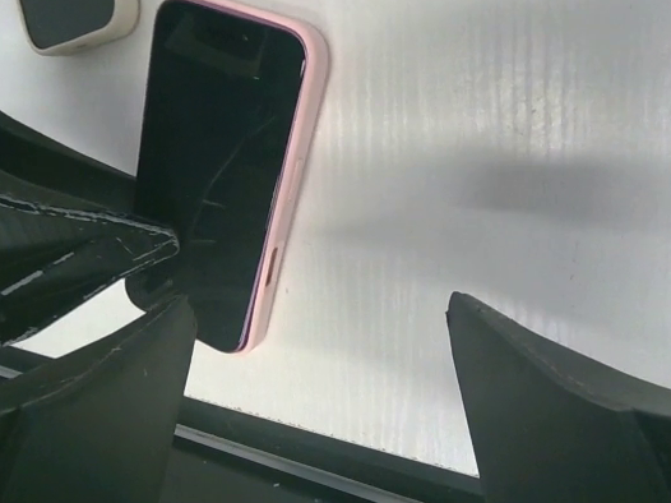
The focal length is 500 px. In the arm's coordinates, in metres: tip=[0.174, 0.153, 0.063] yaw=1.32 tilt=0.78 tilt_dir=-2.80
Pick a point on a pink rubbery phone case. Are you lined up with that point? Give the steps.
Pink rubbery phone case: pixel (317, 59)
Where the gripper would land if lowered straight down: (387, 260)
Offset right in the image ≈ -0.026 m
Offset up in the image ≈ 0.075 m
Image right, in the arm's axes = (cos(yaw), sin(yaw)) = (cos(1.32), sin(1.32)) = (0.248, 0.969)
Image up, in the arm's axes = (-sin(yaw), cos(yaw)) = (-0.969, 0.248)
Move = offset right × image right + offset up × image up = -0.026 × (0.248, 0.969) + 0.075 × (-0.969, 0.248) = (-0.079, -0.007) m
Goal = tip + move = (0.174, 0.153) + (-0.079, -0.007) = (0.095, 0.146) m
Distance to move = √((-0.079)² + (-0.007)²) = 0.079 m
Lined up (within 0.02 m)? 0.079 ≥ 0.02, so no
